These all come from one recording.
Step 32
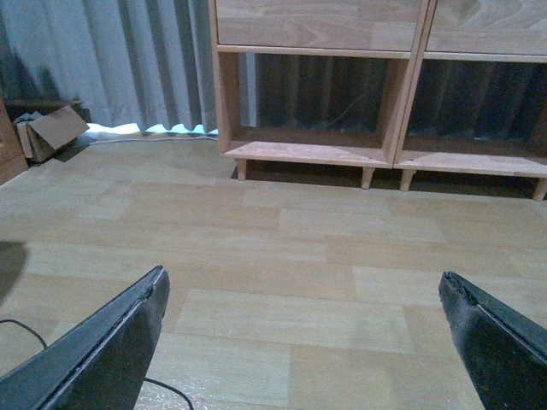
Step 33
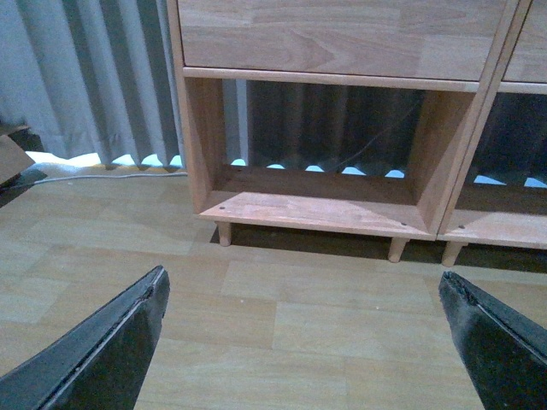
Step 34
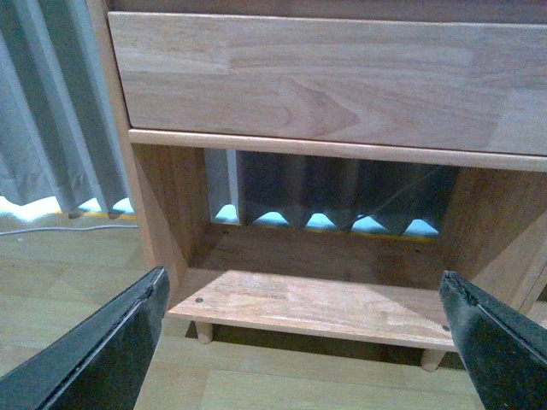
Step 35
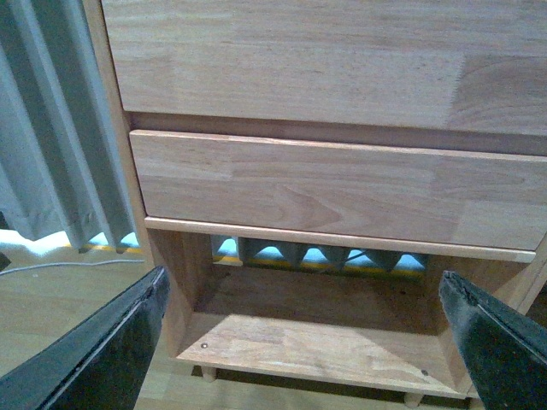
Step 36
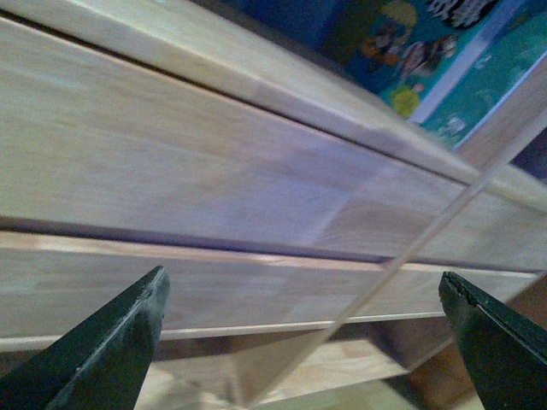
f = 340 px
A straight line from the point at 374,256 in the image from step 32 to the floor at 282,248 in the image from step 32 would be 25.5cm long.
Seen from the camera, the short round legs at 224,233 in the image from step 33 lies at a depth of 91.9cm.
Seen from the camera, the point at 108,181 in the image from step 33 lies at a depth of 122.4cm.
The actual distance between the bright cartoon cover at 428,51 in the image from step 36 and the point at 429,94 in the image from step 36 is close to 5.2cm.
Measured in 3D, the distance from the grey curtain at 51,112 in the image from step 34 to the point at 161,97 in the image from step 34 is 72.4cm.
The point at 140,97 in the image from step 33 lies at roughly 106.6cm from the camera.
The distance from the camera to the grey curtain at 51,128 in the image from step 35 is 94.6cm.
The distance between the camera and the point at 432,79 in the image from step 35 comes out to 35.3cm.
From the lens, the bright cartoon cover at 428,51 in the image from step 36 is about 42.4cm away.
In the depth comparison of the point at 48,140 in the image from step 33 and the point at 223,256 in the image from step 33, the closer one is the point at 223,256 in the image from step 33.
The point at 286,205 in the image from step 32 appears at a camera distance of 113.3cm.
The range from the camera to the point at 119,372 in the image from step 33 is 7.6cm.
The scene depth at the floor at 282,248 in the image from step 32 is 96.3cm.
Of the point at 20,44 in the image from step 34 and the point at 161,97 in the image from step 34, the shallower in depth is the point at 161,97 in the image from step 34.
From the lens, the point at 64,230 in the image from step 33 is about 99.7cm away.
